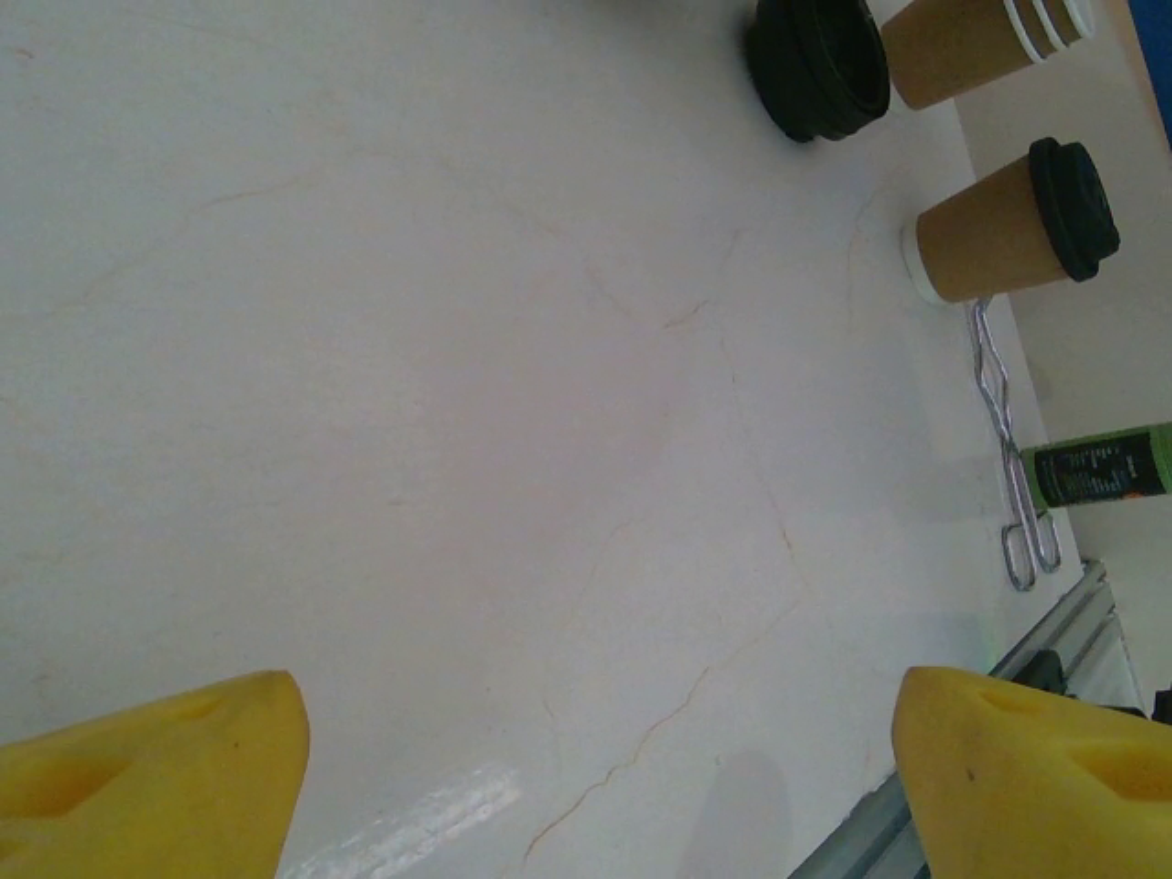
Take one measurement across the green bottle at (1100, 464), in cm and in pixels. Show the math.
Real span ≈ 4.7 cm
Edges: (1096, 436), (1107, 501)
Apparent span = √((1107 − 1096)² + (501 − 436)²) = 66 px
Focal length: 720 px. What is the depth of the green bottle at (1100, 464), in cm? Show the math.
Distance from the camera = focal length × real span ÷ apparent span = 720 × 4.7 ÷ 66 = 51.3 cm
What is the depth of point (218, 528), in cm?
16.4
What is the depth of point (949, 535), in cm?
43.4
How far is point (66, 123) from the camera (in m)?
0.160
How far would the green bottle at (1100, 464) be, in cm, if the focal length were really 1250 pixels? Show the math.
Distance from the camera = focal length × real span ÷ apparent span = 1250 × 4.7 ÷ 66 = 89.0 cm
